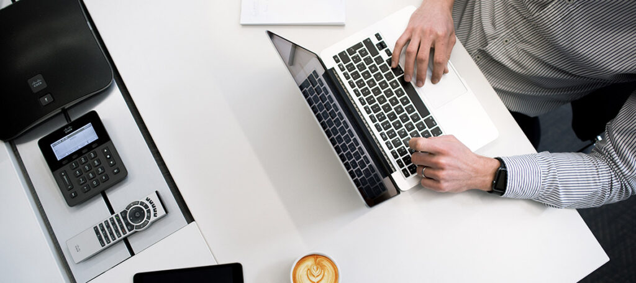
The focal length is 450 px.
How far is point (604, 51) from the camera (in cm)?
86.8
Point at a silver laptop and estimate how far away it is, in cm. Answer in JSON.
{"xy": [381, 106], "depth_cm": 85.4}
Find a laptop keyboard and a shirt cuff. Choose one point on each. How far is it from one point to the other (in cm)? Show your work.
Laptop keyboard: at (387, 99), depth ≈ 85.9 cm
Shirt cuff: at (522, 176), depth ≈ 81.2 cm
Offset in the image plane ≈ 27.8 cm
Depth offset = 85.9 − 81.2 = 4.7 cm
Total distance = √(offset in the image plane² + depth offset²) = √(27.8² + 4.7²) = 28.2 cm
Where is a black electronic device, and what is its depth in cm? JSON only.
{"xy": [82, 158], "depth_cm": 88.8}
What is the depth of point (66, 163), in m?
0.888
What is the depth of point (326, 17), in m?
0.939
